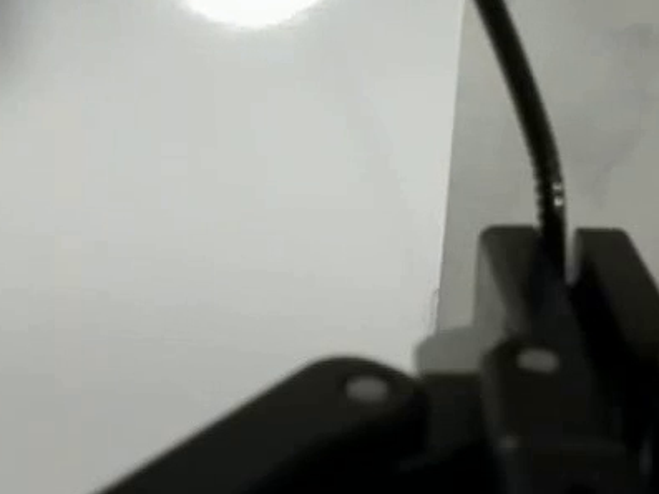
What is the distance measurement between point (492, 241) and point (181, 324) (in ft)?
0.409

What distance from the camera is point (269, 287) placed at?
0.933 feet

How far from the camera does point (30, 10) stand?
0.227m

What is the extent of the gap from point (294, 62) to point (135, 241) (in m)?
0.051

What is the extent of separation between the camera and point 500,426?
11.2cm

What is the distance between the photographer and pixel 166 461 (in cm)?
11.0

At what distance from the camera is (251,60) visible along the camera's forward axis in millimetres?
254

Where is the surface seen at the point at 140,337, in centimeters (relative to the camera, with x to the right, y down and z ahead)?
(-4.2, 2.0, 27.2)

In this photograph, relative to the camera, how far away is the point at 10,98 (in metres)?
0.232

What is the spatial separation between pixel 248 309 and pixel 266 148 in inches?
1.60

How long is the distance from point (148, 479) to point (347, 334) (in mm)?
197

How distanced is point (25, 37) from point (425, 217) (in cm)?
11.2

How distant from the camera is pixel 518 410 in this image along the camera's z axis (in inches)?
4.65

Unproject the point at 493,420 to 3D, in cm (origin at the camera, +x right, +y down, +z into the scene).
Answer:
(1.6, 1.6, 11.6)

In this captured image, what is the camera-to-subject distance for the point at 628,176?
1.091 feet

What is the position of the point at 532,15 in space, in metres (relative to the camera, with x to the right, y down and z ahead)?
(0.049, -0.056, 0.289)

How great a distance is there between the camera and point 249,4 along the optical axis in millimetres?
249
